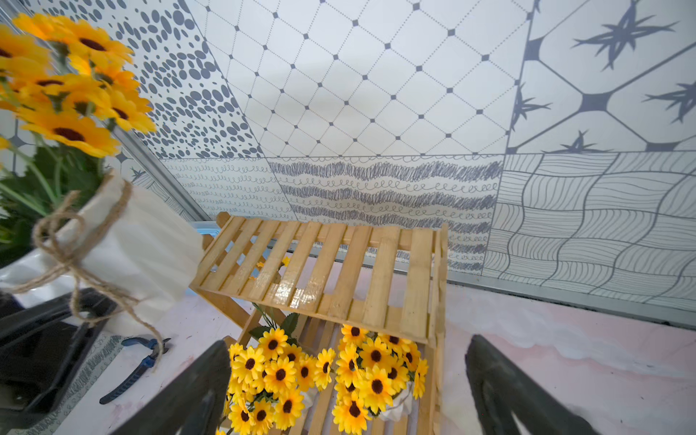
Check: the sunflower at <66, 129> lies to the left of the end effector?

Yes

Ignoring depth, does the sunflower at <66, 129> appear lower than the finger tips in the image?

No.

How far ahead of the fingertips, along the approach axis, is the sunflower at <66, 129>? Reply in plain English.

Roughly 3.2 inches ahead of the tips.

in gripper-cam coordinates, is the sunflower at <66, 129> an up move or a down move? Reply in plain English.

It's up.

